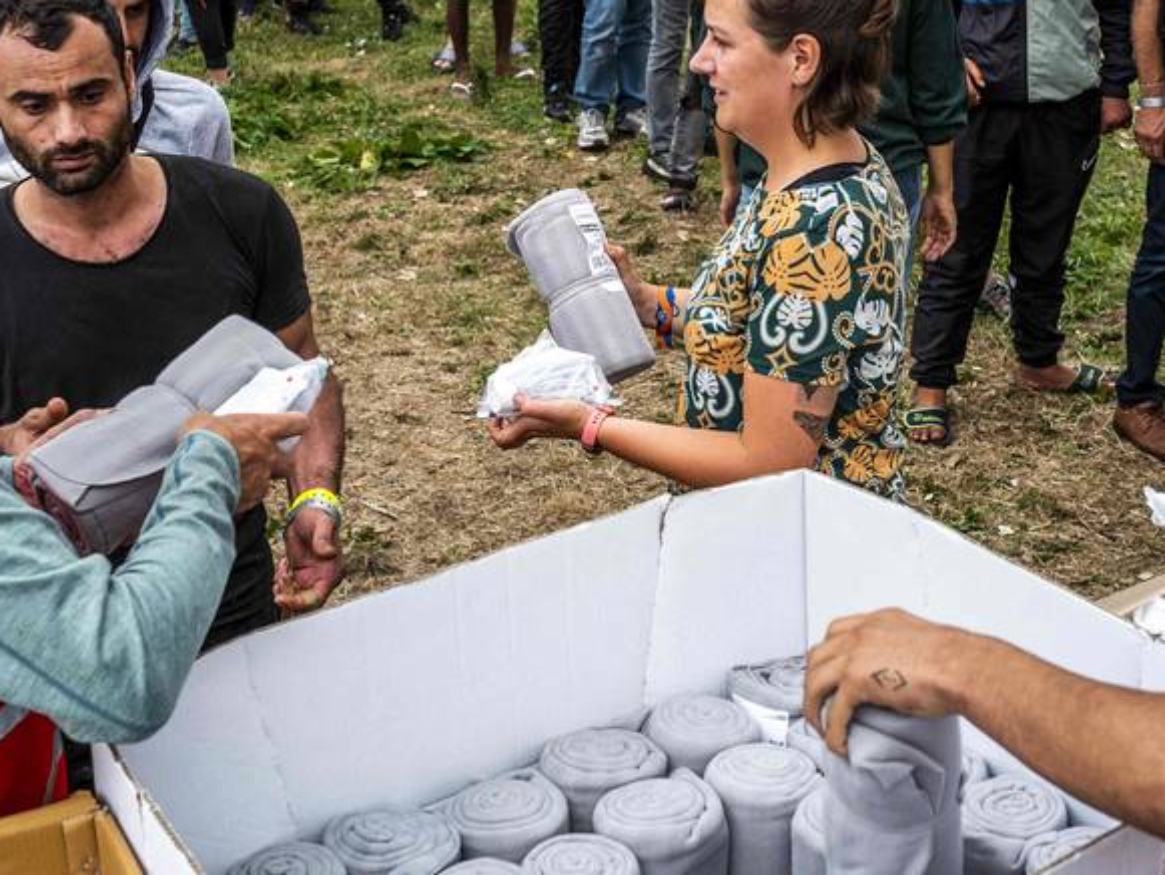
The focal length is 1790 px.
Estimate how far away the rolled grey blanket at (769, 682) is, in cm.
271.1
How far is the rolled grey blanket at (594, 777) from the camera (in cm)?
255.5
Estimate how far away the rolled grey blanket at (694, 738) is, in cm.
261.3
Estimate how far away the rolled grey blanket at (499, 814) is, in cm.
246.5
